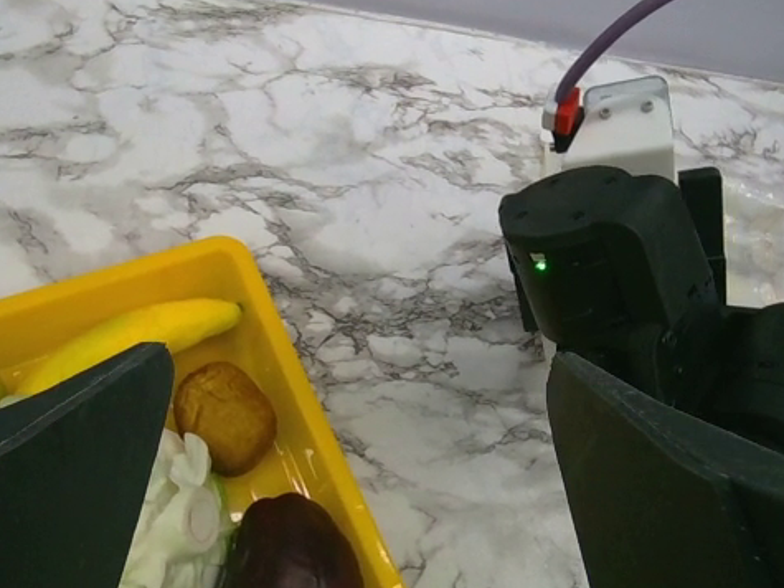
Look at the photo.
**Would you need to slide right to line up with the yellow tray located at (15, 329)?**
no

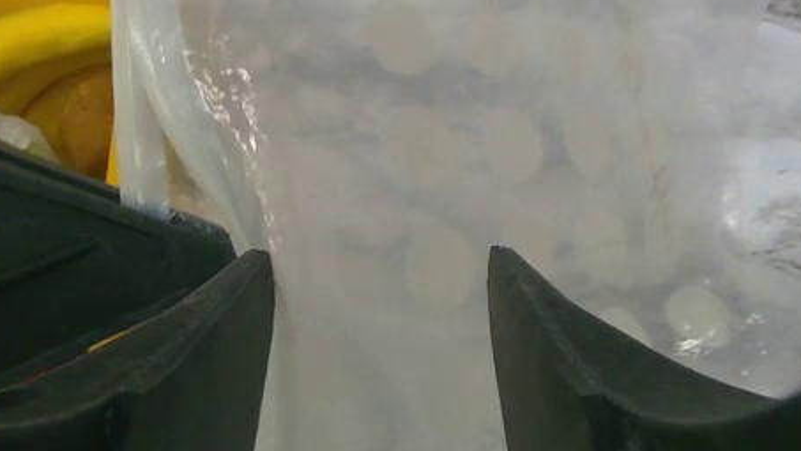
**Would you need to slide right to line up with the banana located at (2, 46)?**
no

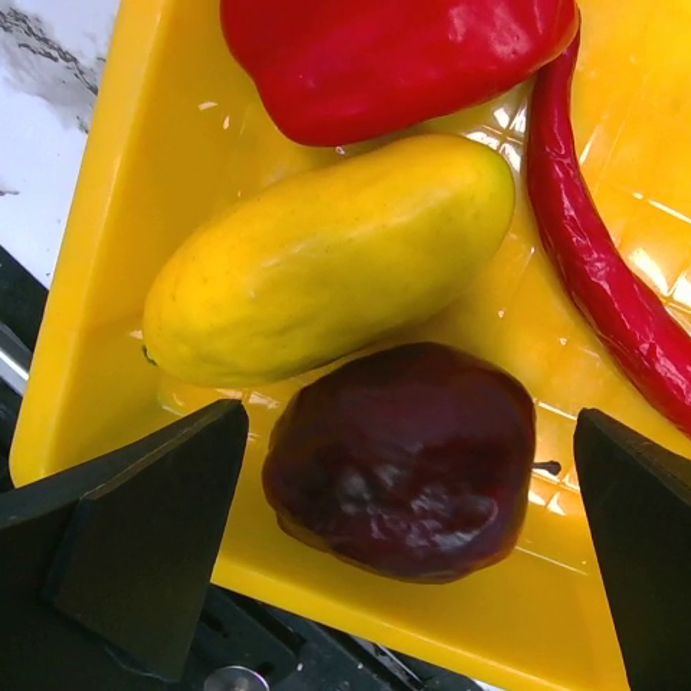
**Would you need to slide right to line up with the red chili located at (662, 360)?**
yes

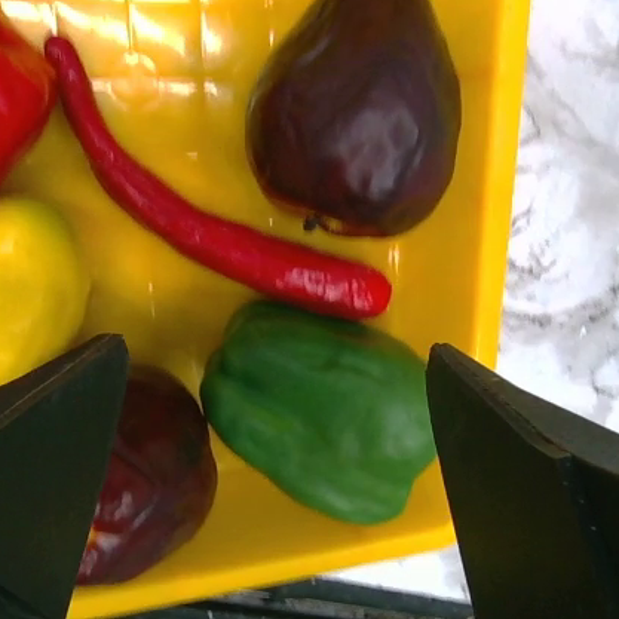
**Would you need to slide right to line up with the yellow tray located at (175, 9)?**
no

